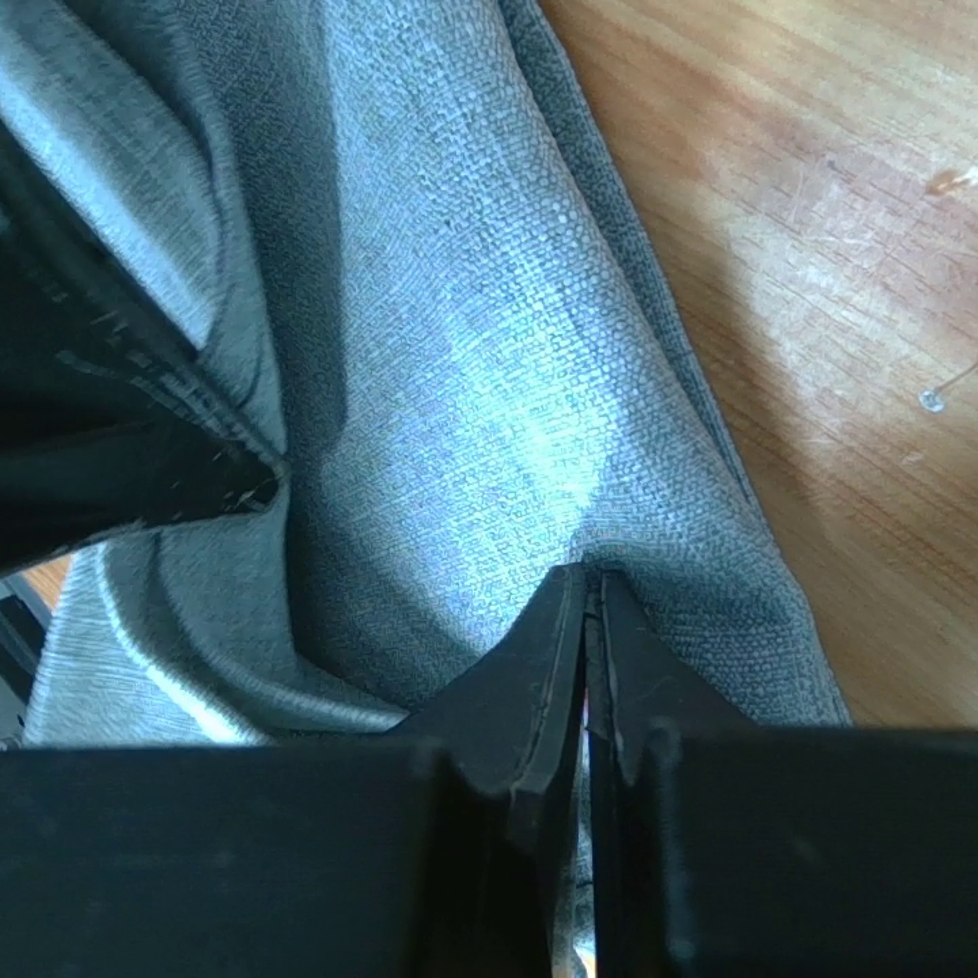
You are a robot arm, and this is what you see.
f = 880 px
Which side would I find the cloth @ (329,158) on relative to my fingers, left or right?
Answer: left
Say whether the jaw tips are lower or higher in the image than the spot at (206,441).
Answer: lower
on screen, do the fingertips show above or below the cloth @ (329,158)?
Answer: below
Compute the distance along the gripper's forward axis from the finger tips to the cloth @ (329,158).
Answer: 5.9 centimetres
